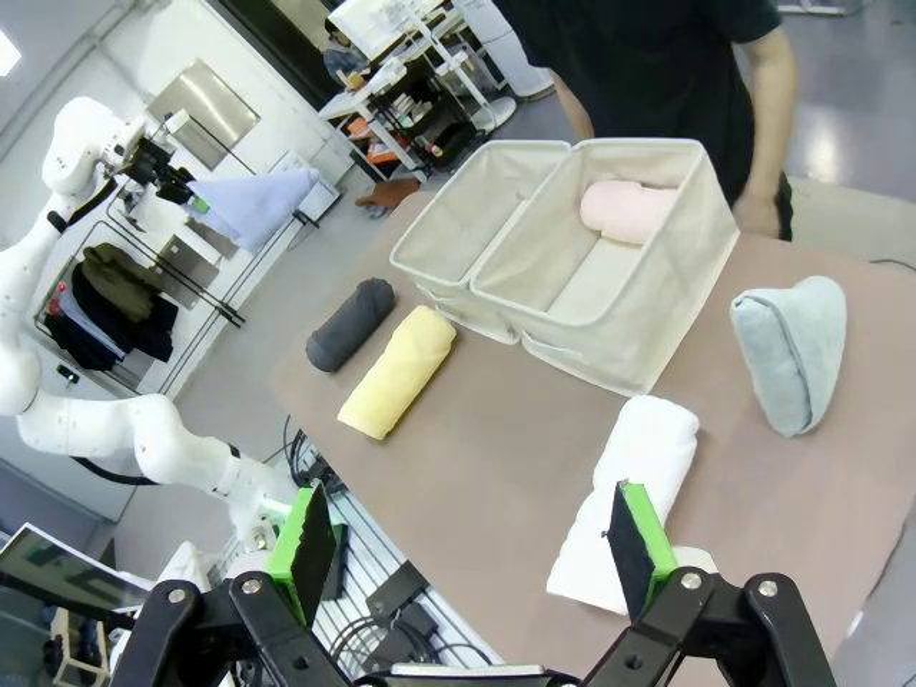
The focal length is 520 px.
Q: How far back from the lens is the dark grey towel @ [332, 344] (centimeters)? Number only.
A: 96.2
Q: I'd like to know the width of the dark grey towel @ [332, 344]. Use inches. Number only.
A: 3.0
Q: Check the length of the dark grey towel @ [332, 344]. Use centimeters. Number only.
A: 21.0
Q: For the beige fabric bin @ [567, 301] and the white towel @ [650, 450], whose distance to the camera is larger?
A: beige fabric bin
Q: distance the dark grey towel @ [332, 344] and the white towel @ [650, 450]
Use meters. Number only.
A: 0.661
